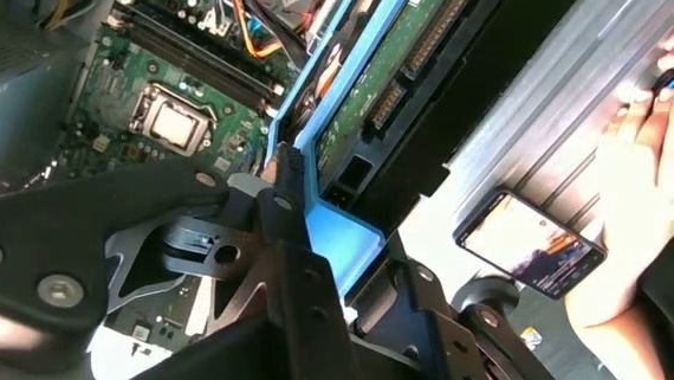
Width-wise, the phone near column 506, row 232 comes in at 7.7 cm.
